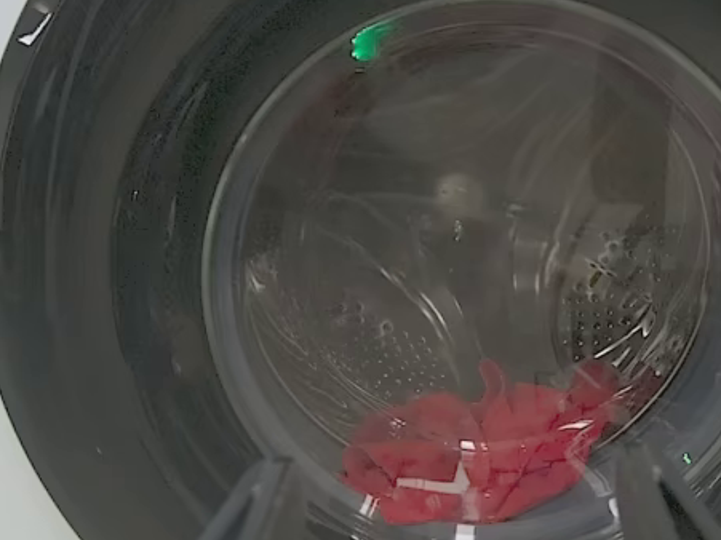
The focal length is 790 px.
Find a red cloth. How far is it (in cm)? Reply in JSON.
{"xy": [515, 440], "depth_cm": 45.3}
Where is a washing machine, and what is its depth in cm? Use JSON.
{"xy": [451, 115], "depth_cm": 37.1}
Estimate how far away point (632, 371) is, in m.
0.45
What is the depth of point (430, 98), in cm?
36.5
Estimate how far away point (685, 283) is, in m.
0.42
